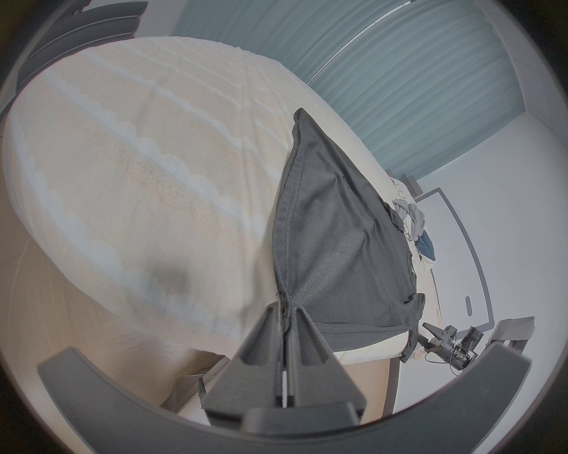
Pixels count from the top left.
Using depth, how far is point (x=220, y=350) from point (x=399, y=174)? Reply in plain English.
The direct distance between point (x=220, y=350) and point (x=399, y=174) works out to 2296 mm.

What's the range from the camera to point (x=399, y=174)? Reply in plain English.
The estimated depth of point (x=399, y=174) from the camera is 1614 mm.

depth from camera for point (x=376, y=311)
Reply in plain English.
Point (x=376, y=311) appears at a camera distance of 188 mm.

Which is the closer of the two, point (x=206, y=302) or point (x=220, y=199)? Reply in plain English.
For point (x=206, y=302) versus point (x=220, y=199), closer to the camera is point (x=206, y=302).

